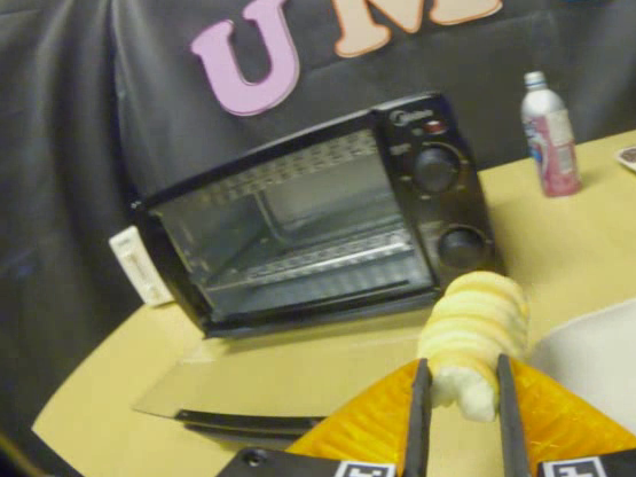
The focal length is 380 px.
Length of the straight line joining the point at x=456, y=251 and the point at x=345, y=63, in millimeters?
Best guess: 620mm.

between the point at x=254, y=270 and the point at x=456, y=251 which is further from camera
Looks like the point at x=254, y=270.

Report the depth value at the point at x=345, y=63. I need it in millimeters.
Approximately 721mm.

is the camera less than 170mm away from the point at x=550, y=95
no

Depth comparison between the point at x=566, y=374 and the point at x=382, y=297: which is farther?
That's the point at x=382, y=297.

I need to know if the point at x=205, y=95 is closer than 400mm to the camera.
no

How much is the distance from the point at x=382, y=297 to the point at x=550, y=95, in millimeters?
It comes to 373mm.

